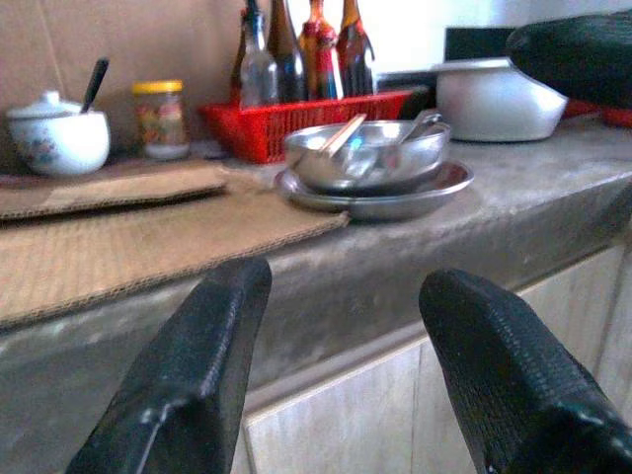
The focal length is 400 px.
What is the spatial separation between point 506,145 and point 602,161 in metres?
0.152

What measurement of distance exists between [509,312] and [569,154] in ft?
1.850

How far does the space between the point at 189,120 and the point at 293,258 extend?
1.725ft

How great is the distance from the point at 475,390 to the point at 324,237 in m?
0.233

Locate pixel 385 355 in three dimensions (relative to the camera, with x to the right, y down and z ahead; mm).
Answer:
(51, 94, 314)

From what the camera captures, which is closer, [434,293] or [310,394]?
[434,293]

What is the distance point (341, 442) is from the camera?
321mm

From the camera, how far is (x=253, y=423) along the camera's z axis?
0.269 m

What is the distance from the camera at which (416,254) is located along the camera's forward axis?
0.968ft

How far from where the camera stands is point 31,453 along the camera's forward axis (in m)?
0.204

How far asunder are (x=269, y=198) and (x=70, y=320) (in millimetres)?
213

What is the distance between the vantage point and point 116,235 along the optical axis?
32.1 cm

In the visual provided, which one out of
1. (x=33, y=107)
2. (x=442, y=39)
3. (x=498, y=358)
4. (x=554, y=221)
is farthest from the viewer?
(x=442, y=39)

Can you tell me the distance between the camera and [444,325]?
9.1 centimetres

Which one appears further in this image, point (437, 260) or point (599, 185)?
point (599, 185)

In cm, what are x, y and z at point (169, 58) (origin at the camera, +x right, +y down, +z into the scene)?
(-25.2, -29.5, 66.2)

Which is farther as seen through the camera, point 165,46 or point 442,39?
point 442,39

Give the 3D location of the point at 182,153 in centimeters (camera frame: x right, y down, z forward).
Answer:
(-22.0, -13.1, 63.4)

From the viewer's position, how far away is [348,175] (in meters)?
0.299

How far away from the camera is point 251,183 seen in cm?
44.1

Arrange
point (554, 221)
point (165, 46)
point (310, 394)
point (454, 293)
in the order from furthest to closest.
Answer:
point (165, 46) → point (554, 221) → point (310, 394) → point (454, 293)

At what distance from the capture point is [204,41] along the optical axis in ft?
2.233

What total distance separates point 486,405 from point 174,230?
29.9cm
